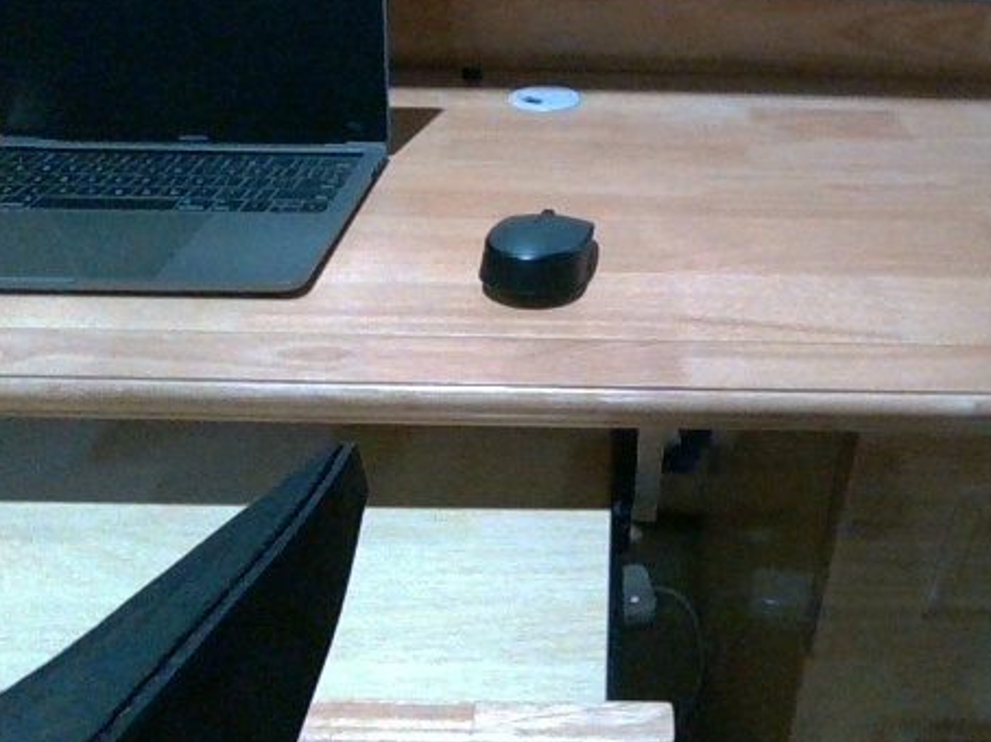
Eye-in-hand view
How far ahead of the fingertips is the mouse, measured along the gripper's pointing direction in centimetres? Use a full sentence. The forward distance from the fingertips along the approach axis to the mouse is 31.6 centimetres.
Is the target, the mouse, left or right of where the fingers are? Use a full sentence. Horizontally, the mouse is offset from the gripper to the left.
